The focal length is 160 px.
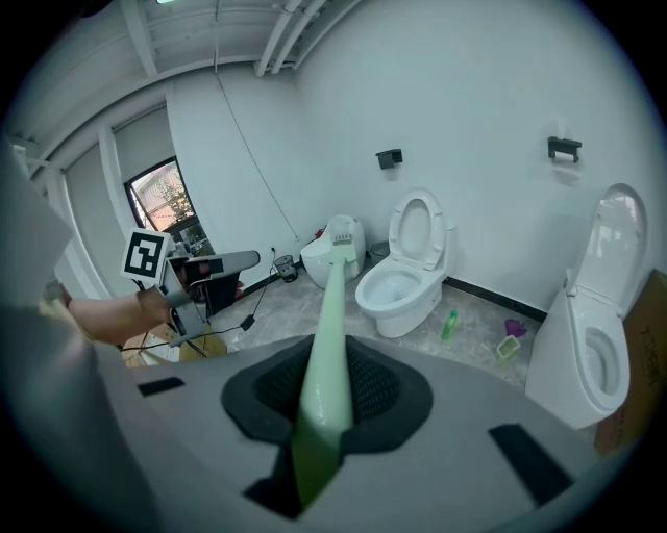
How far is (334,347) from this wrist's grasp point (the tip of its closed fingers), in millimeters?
13

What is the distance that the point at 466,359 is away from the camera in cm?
65.1

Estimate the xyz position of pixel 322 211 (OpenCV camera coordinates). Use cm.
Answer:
(-14.0, -67.8, 207.2)

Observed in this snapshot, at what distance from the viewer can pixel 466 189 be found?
787 mm

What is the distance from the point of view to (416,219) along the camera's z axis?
0.880 meters

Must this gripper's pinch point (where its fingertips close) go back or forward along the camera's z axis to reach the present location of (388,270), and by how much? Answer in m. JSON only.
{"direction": "forward", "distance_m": 0.887}

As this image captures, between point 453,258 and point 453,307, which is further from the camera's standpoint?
point 453,307

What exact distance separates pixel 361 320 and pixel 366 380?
116.0 centimetres

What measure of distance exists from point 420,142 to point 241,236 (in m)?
1.906

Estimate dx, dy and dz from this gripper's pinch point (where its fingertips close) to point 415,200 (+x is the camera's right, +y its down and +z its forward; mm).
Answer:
(486, -410, 713)

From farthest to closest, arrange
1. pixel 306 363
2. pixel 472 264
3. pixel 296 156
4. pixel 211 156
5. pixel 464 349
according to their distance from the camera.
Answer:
pixel 296 156 → pixel 211 156 → pixel 472 264 → pixel 464 349 → pixel 306 363

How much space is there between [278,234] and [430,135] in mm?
1779

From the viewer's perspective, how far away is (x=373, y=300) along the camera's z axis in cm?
94.5

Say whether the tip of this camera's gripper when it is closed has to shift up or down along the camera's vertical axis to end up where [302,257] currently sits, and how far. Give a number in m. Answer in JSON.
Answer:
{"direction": "up", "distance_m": 0.090}

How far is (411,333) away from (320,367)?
3.533ft

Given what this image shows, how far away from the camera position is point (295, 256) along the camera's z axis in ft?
6.709

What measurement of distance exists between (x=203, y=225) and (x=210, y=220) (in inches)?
3.46

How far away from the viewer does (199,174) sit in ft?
4.007

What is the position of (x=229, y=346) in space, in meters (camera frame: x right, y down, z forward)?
(-0.900, 0.739, 1.134)

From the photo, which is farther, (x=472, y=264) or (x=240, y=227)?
(x=240, y=227)

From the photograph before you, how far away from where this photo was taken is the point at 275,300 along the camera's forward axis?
159.1 cm

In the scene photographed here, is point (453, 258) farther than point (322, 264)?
No

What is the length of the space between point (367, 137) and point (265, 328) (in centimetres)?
190.1

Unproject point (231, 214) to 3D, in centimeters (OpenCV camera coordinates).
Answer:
(-110.7, -51.4, 151.7)

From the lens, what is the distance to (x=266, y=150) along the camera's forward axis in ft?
4.969

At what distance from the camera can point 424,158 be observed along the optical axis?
904 mm

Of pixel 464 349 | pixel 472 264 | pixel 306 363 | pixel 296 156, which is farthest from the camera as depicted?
pixel 296 156
